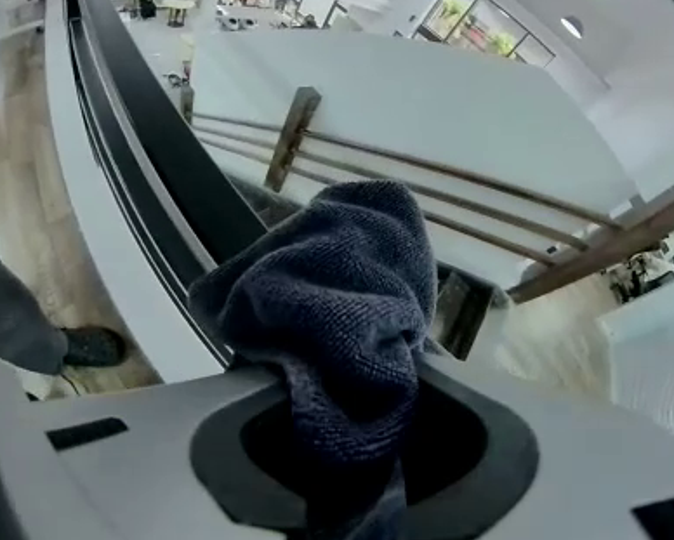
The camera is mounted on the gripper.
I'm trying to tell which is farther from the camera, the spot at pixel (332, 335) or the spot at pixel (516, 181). The spot at pixel (516, 181)
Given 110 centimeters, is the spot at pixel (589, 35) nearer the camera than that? No
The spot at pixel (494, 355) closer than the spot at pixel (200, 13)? Yes
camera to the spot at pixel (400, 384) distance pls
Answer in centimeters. About 8.4 centimeters
